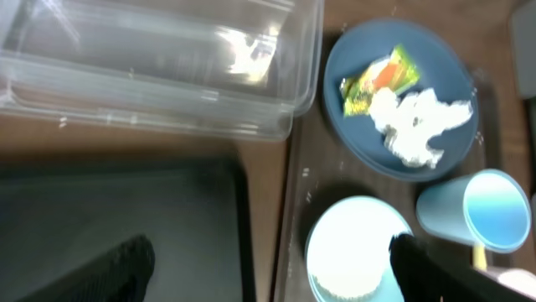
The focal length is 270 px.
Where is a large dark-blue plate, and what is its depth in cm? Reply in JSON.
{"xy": [367, 43], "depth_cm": 35.1}
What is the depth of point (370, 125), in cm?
35.6
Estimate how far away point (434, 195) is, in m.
0.315
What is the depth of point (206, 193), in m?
0.300
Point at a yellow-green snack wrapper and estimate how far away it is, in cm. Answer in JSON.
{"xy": [391, 72], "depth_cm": 36.0}
